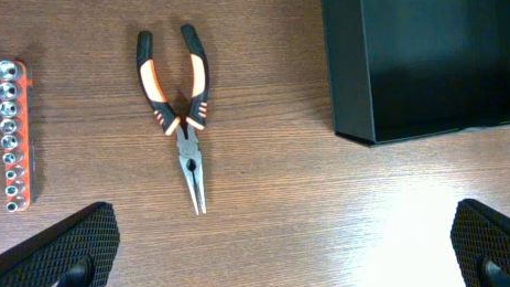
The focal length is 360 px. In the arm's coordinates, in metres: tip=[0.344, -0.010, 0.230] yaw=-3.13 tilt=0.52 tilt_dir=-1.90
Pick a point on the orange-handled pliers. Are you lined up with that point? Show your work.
Orange-handled pliers: at (170, 120)
Going straight down, the gripper lands at: (237, 136)
Gap right in the image ≈ -0.058 m
Gap up in the image ≈ 0.016 m
Image right, in the arm's axes = (cos(yaw), sin(yaw)) = (cos(-3.13), sin(-3.13)) = (-1.000, -0.012)
Image up, in the arm's axes = (-sin(yaw), cos(yaw)) = (0.012, -1.000)
Move = gap right · image right + gap up · image up = -0.058 · (-1.000, -0.012) + 0.016 · (0.012, -1.000) = (0.058, -0.015) m
Goal = tip + move = (0.344, -0.010) + (0.058, -0.015) = (0.402, -0.025) m
Length of the move = √(0.058² + (-0.015)²) = 0.060 m
Lined up (within 0.02 m)? 0.060 ≥ 0.02, so no
